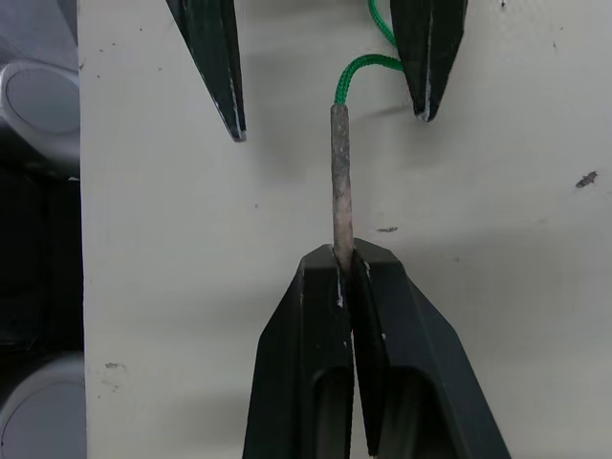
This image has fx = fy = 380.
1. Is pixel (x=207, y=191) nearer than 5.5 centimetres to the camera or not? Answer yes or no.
no
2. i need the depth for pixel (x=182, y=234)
about 12.6 centimetres
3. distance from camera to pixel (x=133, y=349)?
about 11.9 centimetres
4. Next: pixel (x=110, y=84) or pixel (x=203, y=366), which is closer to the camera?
pixel (x=203, y=366)
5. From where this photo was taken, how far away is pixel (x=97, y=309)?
about 12.3 centimetres
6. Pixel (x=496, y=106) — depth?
about 12.3 centimetres
